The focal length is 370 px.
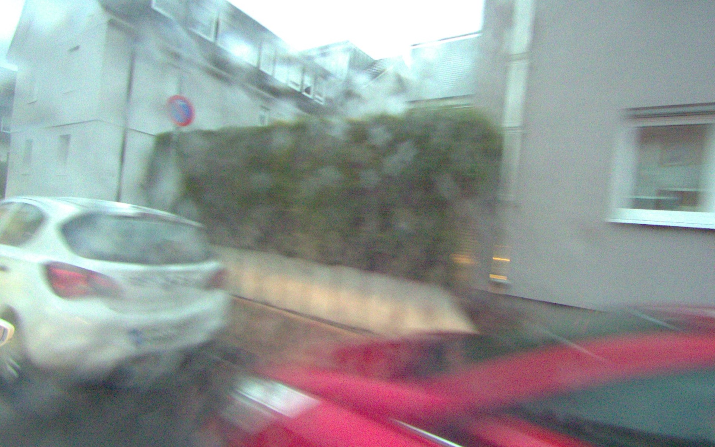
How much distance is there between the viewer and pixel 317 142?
510 centimetres

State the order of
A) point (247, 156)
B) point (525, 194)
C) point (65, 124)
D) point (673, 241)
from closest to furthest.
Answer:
1. point (673, 241)
2. point (525, 194)
3. point (247, 156)
4. point (65, 124)

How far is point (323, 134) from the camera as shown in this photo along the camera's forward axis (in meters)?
5.07

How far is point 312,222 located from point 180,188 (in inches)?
128

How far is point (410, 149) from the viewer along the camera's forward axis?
4.40m

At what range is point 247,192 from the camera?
19.3 ft

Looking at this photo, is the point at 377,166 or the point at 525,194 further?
the point at 525,194

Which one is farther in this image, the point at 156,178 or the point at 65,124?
the point at 65,124

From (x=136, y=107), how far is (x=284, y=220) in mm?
9004

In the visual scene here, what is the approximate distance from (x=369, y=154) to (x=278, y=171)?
1.57 meters

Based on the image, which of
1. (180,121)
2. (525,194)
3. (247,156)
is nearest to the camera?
(525,194)

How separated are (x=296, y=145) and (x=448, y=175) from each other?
7.59 feet

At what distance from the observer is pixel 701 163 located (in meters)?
4.30

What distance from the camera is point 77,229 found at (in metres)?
2.88

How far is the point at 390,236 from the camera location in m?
4.56

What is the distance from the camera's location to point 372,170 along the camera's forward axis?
465 centimetres

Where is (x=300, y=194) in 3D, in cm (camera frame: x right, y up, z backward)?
(-85, 55, -529)

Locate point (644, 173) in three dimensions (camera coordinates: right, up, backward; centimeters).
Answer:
(344, 70, -444)

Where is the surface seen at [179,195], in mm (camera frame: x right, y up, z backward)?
(-3375, 694, -6908)

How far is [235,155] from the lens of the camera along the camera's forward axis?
6021 mm

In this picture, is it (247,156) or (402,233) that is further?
(247,156)

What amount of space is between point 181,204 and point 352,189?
383cm

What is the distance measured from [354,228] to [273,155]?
1766mm
